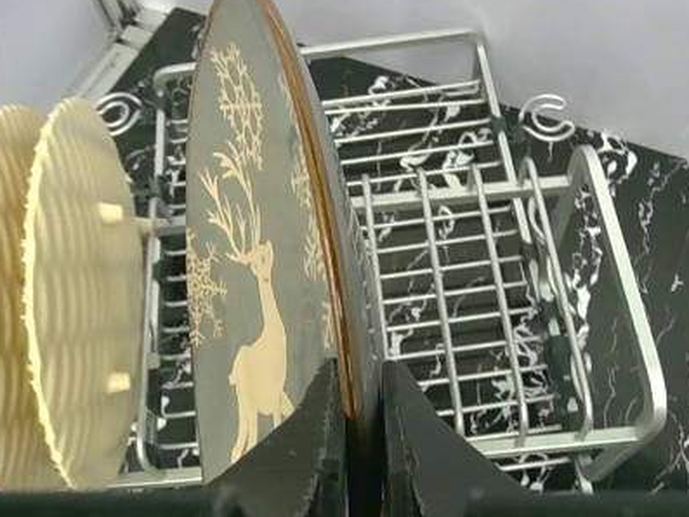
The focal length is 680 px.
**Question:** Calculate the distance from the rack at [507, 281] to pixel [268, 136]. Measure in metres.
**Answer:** As the crow flies, the rack at [507, 281] to pixel [268, 136] is 0.413 m.

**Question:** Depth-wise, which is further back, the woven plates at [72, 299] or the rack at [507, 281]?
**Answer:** Given the woven plates at [72, 299] and the rack at [507, 281], the farther one from the lens is the rack.

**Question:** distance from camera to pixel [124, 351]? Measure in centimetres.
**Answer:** From where the picture was taken, pixel [124, 351] is about 29.0 cm away.

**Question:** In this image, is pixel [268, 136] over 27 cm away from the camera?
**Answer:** no

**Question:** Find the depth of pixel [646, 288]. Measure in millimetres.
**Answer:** Looking through the camera, pixel [646, 288] is about 568 mm away.

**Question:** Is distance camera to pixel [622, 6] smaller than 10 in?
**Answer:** no

